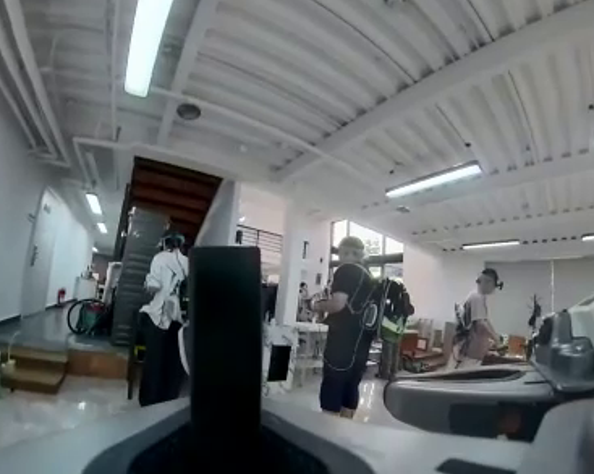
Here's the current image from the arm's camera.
What's the range from the camera to point (120, 283)?
[A] 29.7 feet
[B] 3.4 feet
[C] 7.0 feet
[D] 14.4 feet
C

Which of point (125, 173) and point (169, 81) is the camera farther from?
[A] point (169, 81)
[B] point (125, 173)
B

Find the difference in distance from the camera, point (305, 130) versus point (55, 70).
[A] 1.1 feet
[B] 4.3 feet
[C] 2.2 feet
[D] 8.5 feet
B

Point (130, 128) further away than point (60, 402)?
[A] No
[B] Yes
B

Between point (55, 70) and point (305, 130), how far is it?
[A] 23.0 feet
[B] 38.7 feet
[C] 8.1 feet
[D] 13.7 feet
C

Measure the straight-line distance from point (130, 128) to point (120, 283).
[A] 5.9 feet
[B] 60.8 feet
[C] 12.9 feet
[D] 28.0 feet
A

Please compute the straight-line distance between point (125, 173) and point (169, 81).
[A] 6.1 feet
[B] 22.7 feet
[C] 11.8 feet
A

